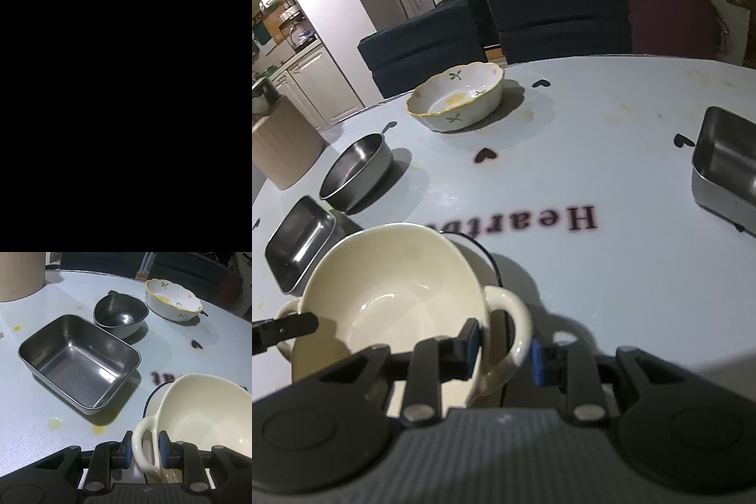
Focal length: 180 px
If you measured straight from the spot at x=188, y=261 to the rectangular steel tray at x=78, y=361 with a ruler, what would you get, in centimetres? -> 77.0
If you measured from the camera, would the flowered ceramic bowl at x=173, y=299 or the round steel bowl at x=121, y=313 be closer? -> round steel bowl
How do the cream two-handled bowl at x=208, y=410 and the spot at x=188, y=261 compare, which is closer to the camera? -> cream two-handled bowl at x=208, y=410
